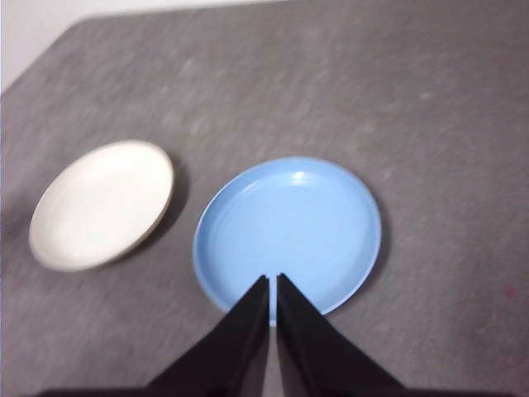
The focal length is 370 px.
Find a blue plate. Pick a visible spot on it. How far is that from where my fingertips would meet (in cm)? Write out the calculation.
Where the fingertips would meet: at (274, 286), depth ≈ 12.3 cm
Blue plate: at (296, 217), depth ≈ 42.2 cm
Forward = object depth - fingertip depth = 42.2 - 12.3 = 29.9 cm
Right of the fingertips ≈ 2.8 cm
Down from the fingertips ≈ -0.7 cm
Straight-line distance = √(forward² + right² + down²) = √(29.9² + 2.8² + (-0.7)²) = 30.0 cm
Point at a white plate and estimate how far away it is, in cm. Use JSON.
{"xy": [105, 203], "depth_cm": 51.2}
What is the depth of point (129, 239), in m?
0.459
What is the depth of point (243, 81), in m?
0.602
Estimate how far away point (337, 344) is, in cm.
7.9
